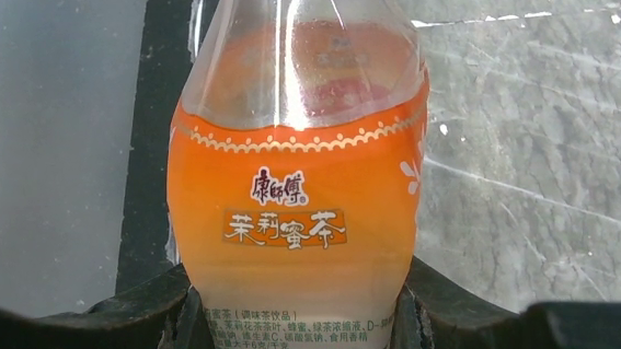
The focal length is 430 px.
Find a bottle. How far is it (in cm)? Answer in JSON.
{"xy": [299, 124], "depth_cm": 7.9}
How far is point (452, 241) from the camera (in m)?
0.29
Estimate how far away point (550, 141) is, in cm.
29.1
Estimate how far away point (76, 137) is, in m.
0.37
